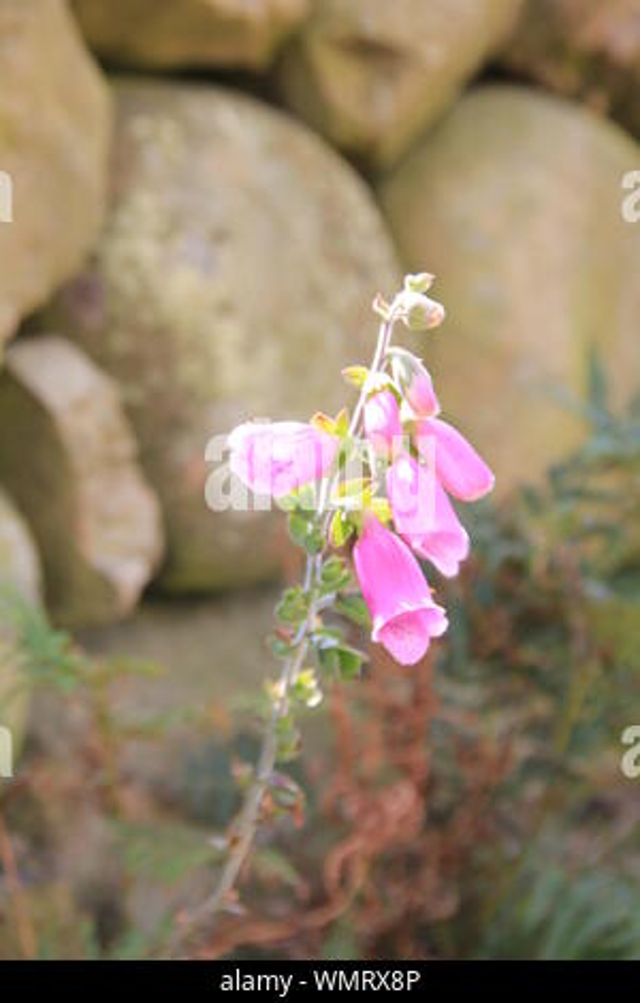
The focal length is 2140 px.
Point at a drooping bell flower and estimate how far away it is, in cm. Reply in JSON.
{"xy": [395, 594], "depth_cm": 71.1}
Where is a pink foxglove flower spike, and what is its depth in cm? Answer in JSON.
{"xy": [359, 523], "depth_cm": 72.9}
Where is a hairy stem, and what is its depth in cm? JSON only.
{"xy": [289, 677], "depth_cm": 77.6}
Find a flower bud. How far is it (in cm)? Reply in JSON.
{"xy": [382, 423], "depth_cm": 70.8}
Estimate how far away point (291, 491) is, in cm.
73.0
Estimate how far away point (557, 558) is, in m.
1.142
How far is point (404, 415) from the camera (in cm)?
71.9
